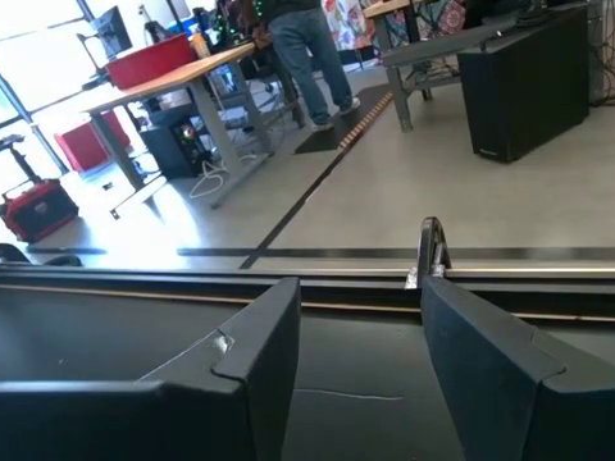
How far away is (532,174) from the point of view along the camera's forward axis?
6.328ft

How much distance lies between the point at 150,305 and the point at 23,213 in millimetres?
4002

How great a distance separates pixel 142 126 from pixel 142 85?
79.4 centimetres

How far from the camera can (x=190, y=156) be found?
3682mm

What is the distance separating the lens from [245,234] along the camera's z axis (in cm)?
249.6

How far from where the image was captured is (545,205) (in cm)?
170.9

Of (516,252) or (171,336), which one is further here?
(516,252)

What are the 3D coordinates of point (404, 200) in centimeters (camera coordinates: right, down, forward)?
(50.5, -15.7, 215.2)

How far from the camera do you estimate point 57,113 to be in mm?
4973

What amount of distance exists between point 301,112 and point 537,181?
2571mm

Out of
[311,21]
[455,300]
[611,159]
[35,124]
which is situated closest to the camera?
[455,300]

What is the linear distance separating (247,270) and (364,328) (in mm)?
142

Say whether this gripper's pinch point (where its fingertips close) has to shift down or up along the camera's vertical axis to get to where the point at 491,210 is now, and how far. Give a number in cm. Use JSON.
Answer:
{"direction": "up", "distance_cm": 10.7}

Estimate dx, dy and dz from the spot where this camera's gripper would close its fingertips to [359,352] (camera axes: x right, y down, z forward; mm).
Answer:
(19, 67, 181)

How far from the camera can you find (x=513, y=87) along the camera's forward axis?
1880 millimetres

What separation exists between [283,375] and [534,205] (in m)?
1.927

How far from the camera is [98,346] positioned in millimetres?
412

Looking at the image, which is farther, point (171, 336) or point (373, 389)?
point (171, 336)

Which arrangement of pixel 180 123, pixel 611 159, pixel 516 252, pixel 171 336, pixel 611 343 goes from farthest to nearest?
1. pixel 180 123
2. pixel 611 159
3. pixel 516 252
4. pixel 171 336
5. pixel 611 343

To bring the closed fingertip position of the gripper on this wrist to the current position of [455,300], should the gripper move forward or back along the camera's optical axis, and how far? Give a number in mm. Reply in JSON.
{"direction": "back", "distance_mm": 19}

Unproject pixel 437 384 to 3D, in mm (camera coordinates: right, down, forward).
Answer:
(78, 93, 246)

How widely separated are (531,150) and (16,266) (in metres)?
2.197

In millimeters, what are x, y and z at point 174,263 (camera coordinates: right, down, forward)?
(-782, 193, 2525)

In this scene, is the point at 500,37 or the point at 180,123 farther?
the point at 180,123

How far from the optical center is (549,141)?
6.934 feet

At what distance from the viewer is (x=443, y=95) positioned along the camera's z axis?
3270mm

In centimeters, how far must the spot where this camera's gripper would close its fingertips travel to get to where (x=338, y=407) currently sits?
17.5
